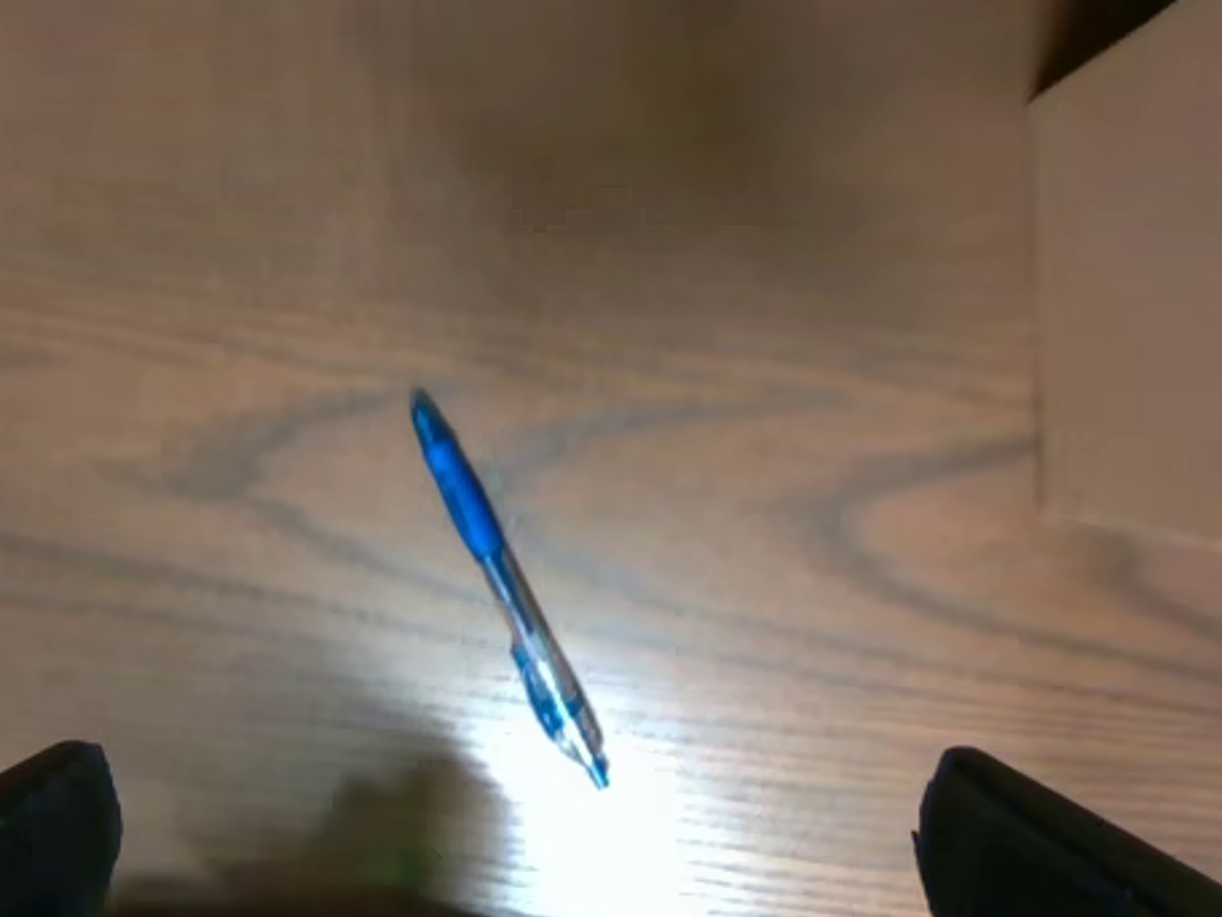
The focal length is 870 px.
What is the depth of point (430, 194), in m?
0.288
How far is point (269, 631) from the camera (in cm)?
30.3
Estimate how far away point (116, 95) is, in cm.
29.2
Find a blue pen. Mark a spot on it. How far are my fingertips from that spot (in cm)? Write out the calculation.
Where the fingertips would meet: at (501, 792), depth ≈ 9.5 cm
Blue pen: at (553, 687), depth ≈ 29.2 cm
Forward = object depth − fingertip depth = 29.2 − 9.5 = 19.7 cm
Right of the fingertips ≈ 1.5 cm
Down from the fingertips ≈ 3.4 cm
Total distance = √(forward² + right² + down²) = √(19.7² + 1.5² + 3.4²) = 20.0 cm
